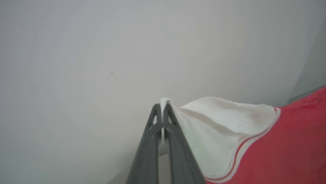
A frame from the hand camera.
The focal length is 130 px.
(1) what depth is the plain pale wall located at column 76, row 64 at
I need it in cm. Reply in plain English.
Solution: Estimated at 38.2 cm.
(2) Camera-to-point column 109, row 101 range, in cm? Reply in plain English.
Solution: It's 45.3 cm away.
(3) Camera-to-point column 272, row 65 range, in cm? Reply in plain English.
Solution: Depth: 49.6 cm.
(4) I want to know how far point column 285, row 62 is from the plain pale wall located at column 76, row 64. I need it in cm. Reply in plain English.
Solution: Close to 79.2 cm.
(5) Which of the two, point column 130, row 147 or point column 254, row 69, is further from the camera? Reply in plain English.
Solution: I'd go with point column 130, row 147.
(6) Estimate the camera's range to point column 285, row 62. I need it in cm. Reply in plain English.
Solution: Close to 50.1 cm.
